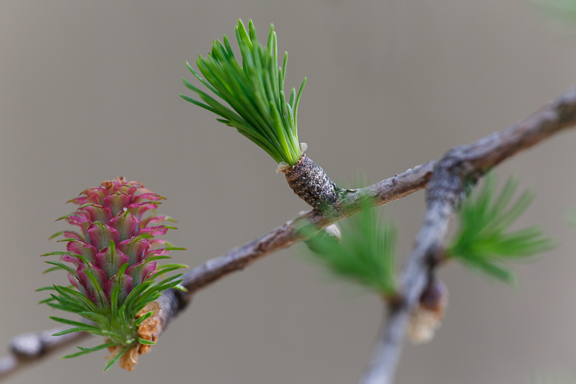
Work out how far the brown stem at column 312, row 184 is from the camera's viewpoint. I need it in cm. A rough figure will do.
5 centimetres
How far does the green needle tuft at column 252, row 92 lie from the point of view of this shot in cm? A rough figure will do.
5 centimetres
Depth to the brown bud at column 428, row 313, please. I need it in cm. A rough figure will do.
5 centimetres
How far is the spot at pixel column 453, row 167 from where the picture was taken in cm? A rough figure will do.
4 centimetres
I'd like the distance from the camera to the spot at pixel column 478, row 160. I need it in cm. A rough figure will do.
4 centimetres
